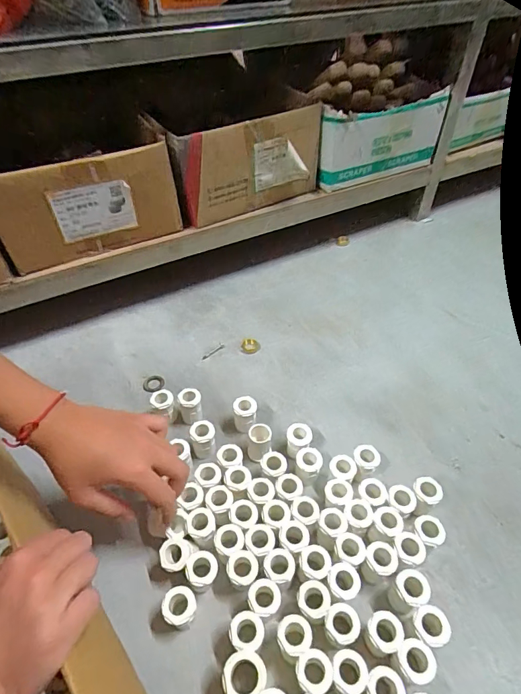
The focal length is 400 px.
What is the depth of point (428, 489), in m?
0.38
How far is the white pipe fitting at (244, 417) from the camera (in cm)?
46.2
